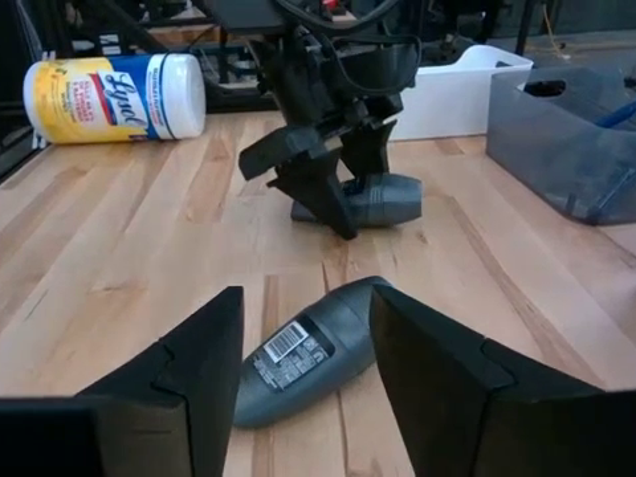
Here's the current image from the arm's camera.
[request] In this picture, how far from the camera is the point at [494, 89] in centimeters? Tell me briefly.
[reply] Roughly 46.3 cm from the viewpoint.
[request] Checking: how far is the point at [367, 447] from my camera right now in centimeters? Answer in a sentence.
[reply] I'd say 21.3 cm.
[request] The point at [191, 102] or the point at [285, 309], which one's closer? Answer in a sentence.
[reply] The point at [285, 309] is the nearer one.
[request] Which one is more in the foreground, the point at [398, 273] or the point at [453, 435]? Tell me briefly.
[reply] Going with the point at [453, 435].
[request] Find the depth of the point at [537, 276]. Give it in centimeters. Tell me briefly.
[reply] Looks like 32.3 cm.
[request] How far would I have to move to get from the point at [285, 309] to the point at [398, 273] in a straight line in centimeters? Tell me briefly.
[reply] approx 9.0 cm
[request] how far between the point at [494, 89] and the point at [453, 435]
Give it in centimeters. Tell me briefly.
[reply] Estimated: 46.2 cm.
